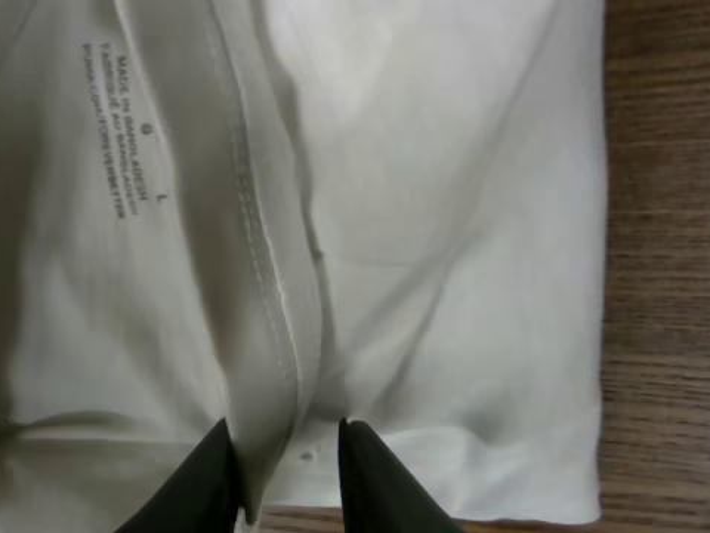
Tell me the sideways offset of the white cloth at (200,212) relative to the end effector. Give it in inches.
Left: 0.6 inches

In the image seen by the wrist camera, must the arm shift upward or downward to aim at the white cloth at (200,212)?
Up

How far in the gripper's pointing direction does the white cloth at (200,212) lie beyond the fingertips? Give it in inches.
~0.3 inches

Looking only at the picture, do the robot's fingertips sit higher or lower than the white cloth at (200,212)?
Lower

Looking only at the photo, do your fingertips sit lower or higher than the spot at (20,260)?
Lower

